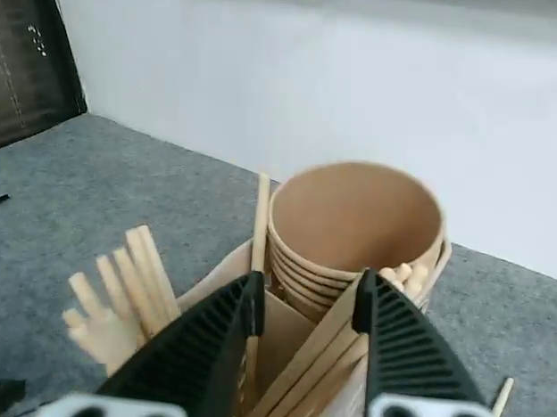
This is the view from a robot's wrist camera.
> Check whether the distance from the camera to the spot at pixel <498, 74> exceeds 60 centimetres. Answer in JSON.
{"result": false}
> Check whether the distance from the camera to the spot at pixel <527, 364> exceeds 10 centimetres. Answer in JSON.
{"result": true}
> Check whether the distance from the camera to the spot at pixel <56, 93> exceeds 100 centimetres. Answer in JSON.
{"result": false}
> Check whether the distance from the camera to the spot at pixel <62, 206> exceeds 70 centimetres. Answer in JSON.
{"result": false}
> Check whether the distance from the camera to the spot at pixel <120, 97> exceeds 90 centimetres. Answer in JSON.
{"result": false}
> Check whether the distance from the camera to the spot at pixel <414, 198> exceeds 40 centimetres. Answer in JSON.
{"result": false}
